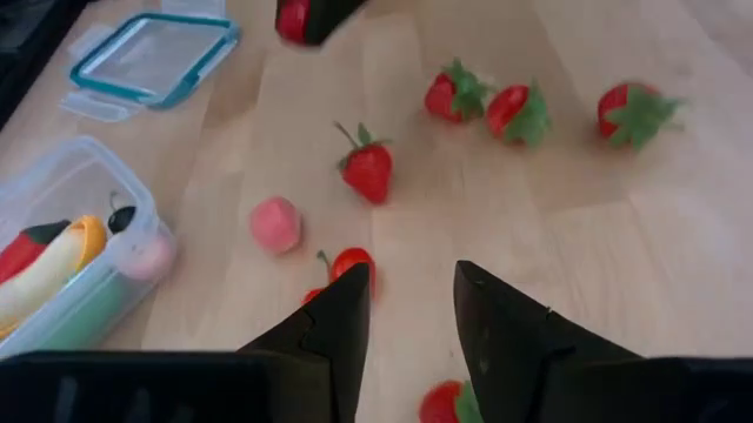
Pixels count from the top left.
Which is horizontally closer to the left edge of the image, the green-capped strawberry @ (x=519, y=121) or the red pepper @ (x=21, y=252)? The red pepper
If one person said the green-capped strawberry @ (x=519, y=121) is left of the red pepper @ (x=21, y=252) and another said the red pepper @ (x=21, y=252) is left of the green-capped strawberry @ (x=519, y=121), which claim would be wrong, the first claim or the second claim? The first claim
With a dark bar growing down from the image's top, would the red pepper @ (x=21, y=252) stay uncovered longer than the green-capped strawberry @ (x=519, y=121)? Yes
